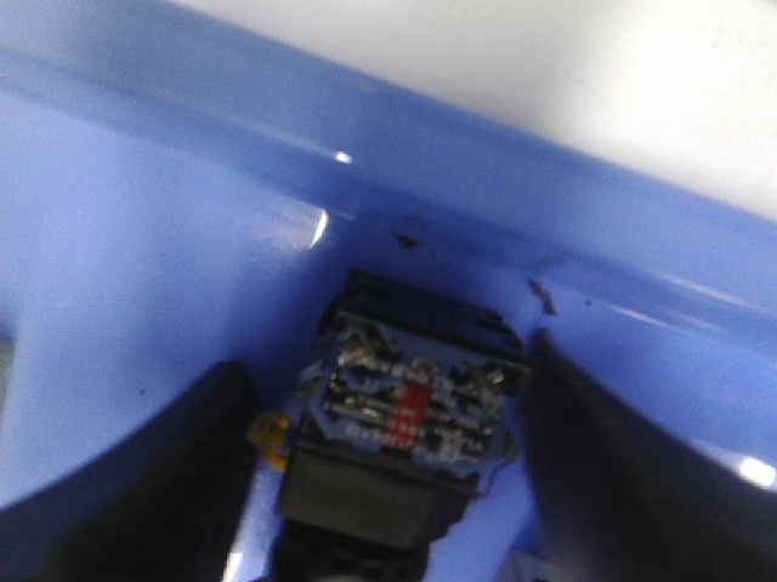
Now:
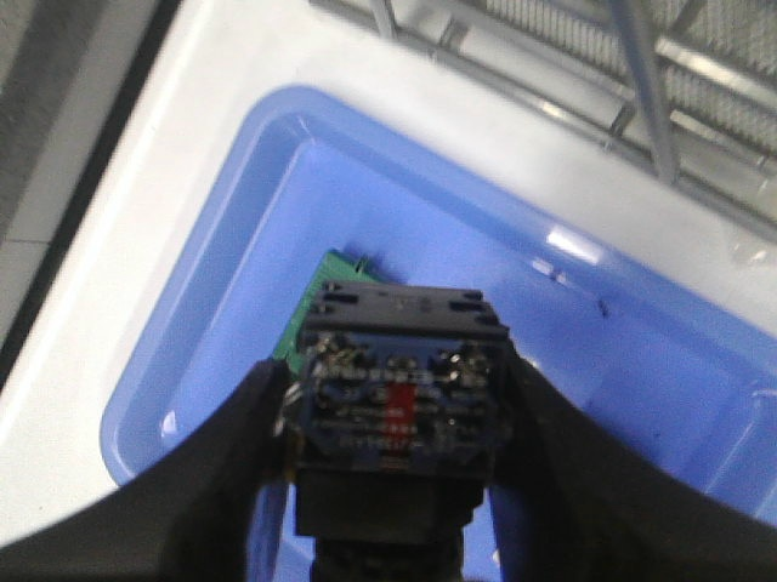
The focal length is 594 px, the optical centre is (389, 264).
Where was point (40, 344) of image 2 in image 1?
out of view
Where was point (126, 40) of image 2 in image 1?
out of view
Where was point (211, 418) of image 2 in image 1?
on the gripper
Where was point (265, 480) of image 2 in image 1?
on the gripper
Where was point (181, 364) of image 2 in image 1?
out of view
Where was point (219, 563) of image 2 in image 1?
on the gripper
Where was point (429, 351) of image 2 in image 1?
moved
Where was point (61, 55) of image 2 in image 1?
out of view
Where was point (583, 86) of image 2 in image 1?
out of view
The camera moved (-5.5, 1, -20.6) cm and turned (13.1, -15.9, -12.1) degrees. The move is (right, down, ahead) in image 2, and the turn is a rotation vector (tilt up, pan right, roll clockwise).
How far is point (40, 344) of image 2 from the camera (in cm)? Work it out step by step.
In image 1: out of view, so can't triangulate
Depth ≈ 42.4 cm
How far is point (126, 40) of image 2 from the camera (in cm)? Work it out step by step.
In image 1: out of view, so can't triangulate
Depth ≈ 37.9 cm
